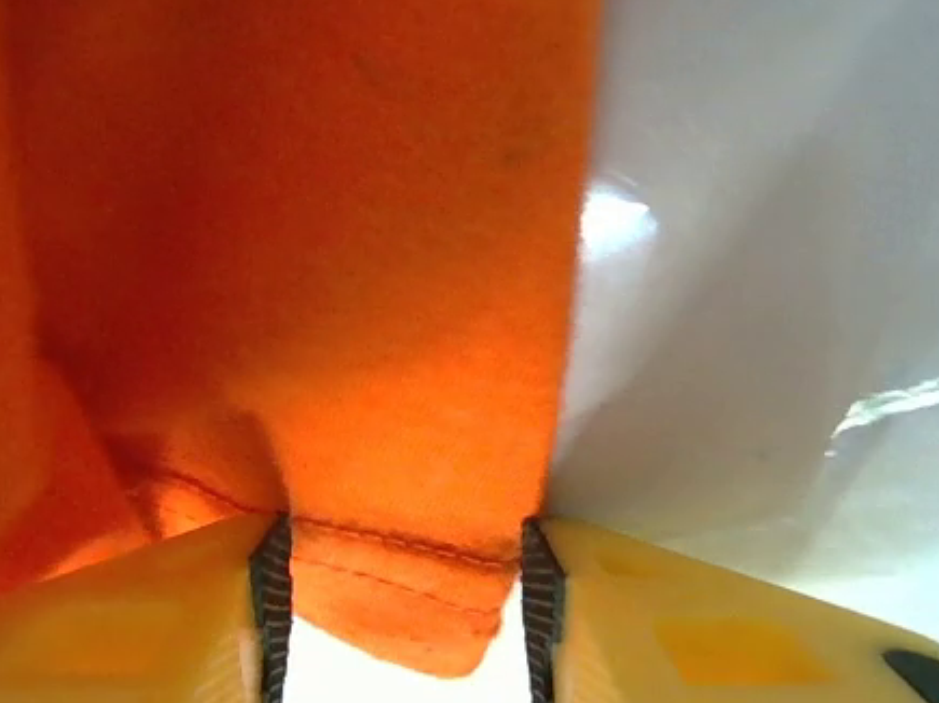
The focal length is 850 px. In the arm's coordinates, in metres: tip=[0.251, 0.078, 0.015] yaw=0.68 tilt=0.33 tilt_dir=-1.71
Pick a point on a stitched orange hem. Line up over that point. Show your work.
Stitched orange hem: pixel (402, 568)
Going straight down, the gripper lands at: (416, 532)
Gap right in the image ≈ -0.001 m
Gap up in the image ≈ -0.006 m
Image right, in the arm's axes = (cos(yaw), sin(yaw)) = (cos(0.68), sin(0.68)) = (0.778, 0.629)
Image up, in the arm's axes = (-sin(yaw), cos(yaw)) = (-0.629, 0.778)
Move = gap right * image right + gap up * image up = -0.001 * (0.778, 0.629) + (-0.006) * (-0.629, 0.778) = (0.003, -0.005) m
Target = tip + move = (0.251, 0.078) + (0.003, -0.005) = (0.254, 0.073) m
Length of the move = sqrt(0.003^2 + (-0.005)^2) = 0.006 m
Lined up to begin with (within 0.02 m)? 0.006 < 0.02, so yes
